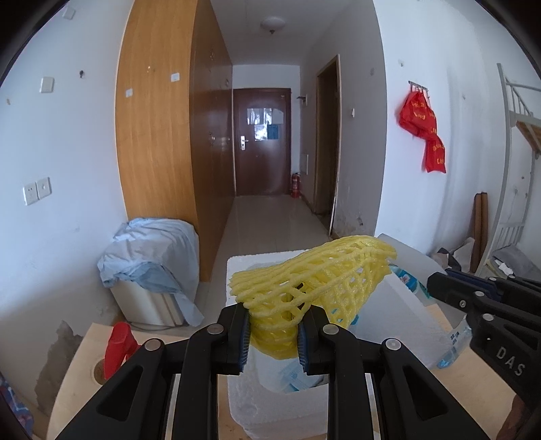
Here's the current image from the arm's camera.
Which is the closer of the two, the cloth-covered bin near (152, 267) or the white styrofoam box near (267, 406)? The white styrofoam box.
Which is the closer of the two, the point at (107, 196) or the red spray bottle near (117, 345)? The red spray bottle near (117, 345).
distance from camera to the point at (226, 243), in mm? Approx. 2189 mm.
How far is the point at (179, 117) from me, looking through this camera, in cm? Approx. 106.4 cm.
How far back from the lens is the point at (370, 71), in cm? Approx. 105.4 cm.
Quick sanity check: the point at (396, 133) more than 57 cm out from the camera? Yes.
